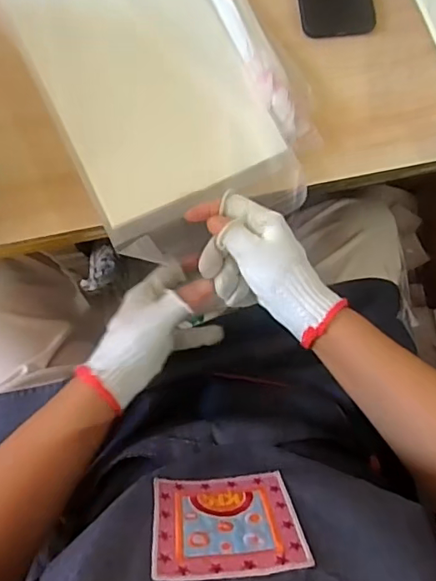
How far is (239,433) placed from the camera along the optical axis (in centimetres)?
44.4

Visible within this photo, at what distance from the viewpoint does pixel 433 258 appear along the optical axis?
1.217 meters

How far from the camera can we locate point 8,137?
0.489 meters

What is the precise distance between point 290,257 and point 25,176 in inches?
10.67

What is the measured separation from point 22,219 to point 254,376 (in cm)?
27.9

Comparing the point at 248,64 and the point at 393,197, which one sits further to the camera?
the point at 393,197

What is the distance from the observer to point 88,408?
0.426 metres

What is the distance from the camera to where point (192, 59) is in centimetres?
49.8

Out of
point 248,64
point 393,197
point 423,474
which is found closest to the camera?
point 423,474

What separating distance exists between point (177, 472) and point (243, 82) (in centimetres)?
35.3

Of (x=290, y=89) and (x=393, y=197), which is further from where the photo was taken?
(x=393, y=197)

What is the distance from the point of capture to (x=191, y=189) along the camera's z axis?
48.0 cm

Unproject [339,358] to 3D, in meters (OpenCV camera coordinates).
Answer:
(0.095, 0.053, 0.414)

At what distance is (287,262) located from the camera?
1.348 feet

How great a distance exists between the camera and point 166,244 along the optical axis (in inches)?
18.97

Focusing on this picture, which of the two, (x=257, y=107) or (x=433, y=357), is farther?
(x=433, y=357)

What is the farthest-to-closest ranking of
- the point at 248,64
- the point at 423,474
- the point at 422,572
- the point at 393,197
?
the point at 393,197, the point at 248,64, the point at 423,474, the point at 422,572

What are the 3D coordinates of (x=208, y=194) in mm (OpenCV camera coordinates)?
(-9, -90, 481)

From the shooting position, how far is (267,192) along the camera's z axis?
49.1 centimetres

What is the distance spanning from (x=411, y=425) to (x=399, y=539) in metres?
0.130

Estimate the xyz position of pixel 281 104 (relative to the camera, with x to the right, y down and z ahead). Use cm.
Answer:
(6.0, -17.8, 48.7)

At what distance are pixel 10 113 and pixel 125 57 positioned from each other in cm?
12.7

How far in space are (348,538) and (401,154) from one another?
1.250 ft
